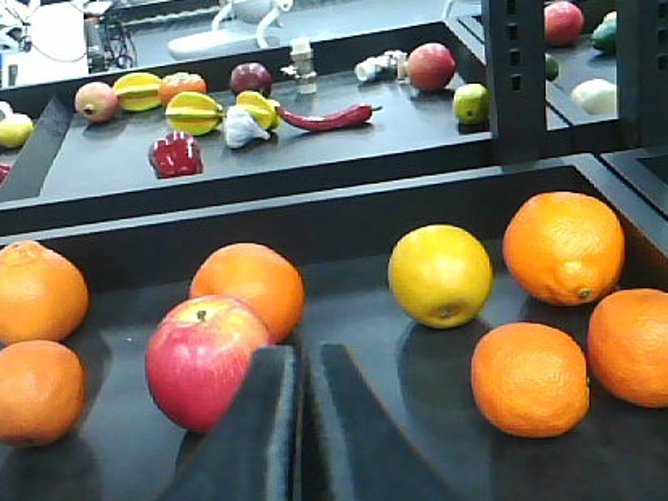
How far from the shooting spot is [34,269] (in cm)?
70.7

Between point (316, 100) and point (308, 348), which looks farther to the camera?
point (316, 100)

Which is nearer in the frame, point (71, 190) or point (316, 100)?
point (71, 190)

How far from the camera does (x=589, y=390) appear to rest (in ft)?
1.892

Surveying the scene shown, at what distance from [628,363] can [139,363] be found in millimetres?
397

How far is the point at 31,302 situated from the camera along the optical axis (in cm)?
69.7

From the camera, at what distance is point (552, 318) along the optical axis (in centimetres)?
66.6

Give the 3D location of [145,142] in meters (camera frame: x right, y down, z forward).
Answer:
(-0.317, -0.181, 1.313)

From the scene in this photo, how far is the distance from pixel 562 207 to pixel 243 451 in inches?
23.88

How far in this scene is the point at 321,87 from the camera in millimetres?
1473

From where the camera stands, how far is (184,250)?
81.2cm

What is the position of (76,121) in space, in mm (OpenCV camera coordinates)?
(-502, -251, 1513)

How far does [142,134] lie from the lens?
135.7cm

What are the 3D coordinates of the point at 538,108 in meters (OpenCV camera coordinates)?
(0.205, -0.143, 0.800)

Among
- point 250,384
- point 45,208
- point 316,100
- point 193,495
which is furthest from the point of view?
point 316,100

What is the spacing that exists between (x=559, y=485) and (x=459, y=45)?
100.7 centimetres

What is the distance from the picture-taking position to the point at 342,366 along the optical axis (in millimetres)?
106

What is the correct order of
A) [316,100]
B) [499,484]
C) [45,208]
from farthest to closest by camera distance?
[316,100] > [45,208] > [499,484]

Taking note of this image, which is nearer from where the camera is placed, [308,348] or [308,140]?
[308,348]

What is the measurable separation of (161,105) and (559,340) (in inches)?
46.16

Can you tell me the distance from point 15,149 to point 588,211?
1091 millimetres

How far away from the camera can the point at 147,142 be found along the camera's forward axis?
1311 millimetres

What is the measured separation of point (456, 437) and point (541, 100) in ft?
1.300
